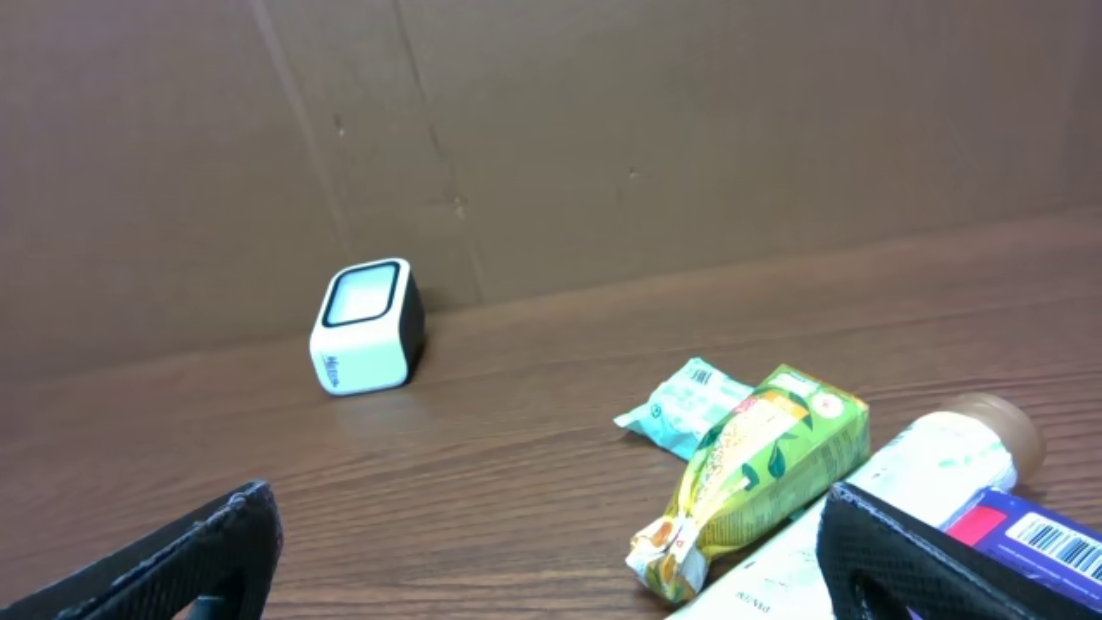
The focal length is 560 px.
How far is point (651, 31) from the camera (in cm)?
53.4
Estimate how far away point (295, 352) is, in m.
0.66
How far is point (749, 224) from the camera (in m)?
0.60
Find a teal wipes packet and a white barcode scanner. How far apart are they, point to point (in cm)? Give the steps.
Teal wipes packet: at (698, 395), depth ≈ 37.8 cm
White barcode scanner: at (369, 328), depth ≈ 52.1 cm
Difference in the image plane ≈ 27.1 cm
Depth difference = 52.1 − 37.8 = 14.3 cm
Straight-line distance = √(difference in the image plane² + depth difference²) = √(27.1² + 14.3²) = 30.6 cm
